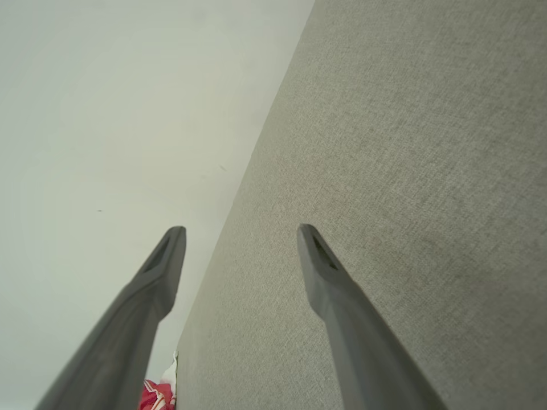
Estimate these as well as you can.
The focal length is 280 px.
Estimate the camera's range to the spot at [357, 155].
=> Roughly 0.204 m.
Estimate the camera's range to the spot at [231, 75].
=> Roughly 0.565 m.
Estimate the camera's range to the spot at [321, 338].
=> Roughly 0.193 m.
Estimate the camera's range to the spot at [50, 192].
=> Roughly 0.586 m.
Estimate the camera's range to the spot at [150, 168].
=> Roughly 0.612 m.
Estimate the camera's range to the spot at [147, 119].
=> Roughly 0.566 m.
